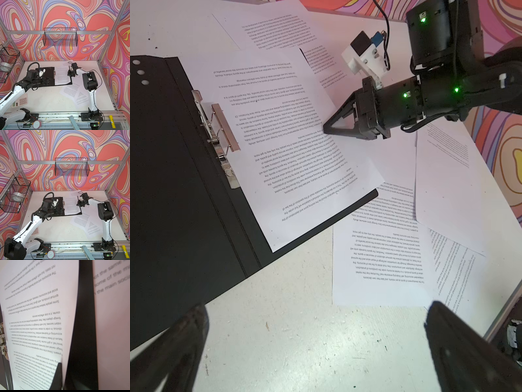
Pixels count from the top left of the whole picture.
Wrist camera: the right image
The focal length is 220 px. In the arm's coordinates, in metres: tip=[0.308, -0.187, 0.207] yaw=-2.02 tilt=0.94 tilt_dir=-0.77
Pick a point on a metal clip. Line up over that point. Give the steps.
Metal clip: pixel (214, 137)
Where the gripper would land: (245, 302)
Gap right in the picture: about -0.066 m
Gap up in the picture: about 0.191 m
Picture right, in the arm's axes = (cos(yaw), sin(yaw)) = (cos(-2.02), sin(-2.02)) = (-0.434, -0.901)
Picture up, in the arm's axes = (-sin(yaw), cos(yaw)) = (0.901, -0.434)
Move = gap right * picture right + gap up * picture up = -0.066 * (-0.434, -0.901) + 0.191 * (0.901, -0.434) = (0.201, -0.023) m
Goal = tip + move = (0.308, -0.187) + (0.201, -0.023) = (0.509, -0.210) m
Length of the move = sqrt(0.201^2 + (-0.023)^2) = 0.202 m
Lined up already (within 0.02 m)? 0.202 >= 0.02, so no
